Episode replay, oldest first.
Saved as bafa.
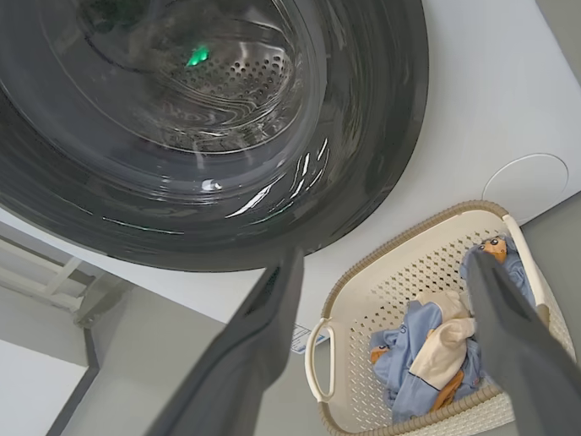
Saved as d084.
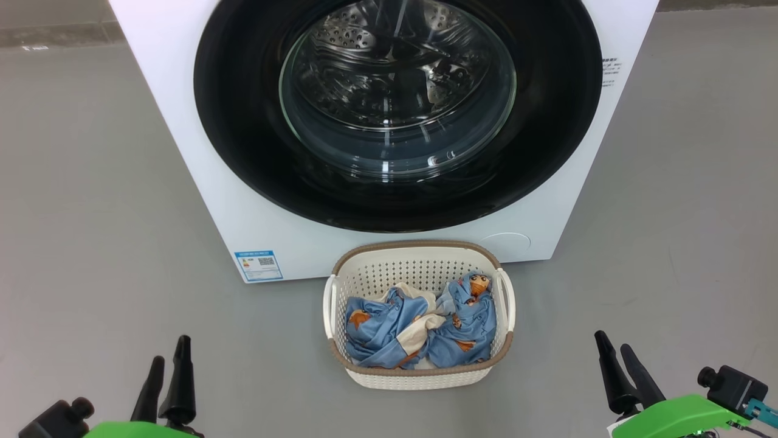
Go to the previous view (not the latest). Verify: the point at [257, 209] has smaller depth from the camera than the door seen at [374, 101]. No.
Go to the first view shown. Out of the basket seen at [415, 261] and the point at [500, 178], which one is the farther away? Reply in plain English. It's the basket seen at [415, 261].
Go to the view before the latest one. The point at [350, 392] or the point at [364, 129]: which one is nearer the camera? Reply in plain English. The point at [364, 129] is the nearer one.
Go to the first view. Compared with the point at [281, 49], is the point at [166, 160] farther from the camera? Yes.
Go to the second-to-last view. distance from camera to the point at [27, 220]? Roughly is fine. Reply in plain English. Around 19 inches.
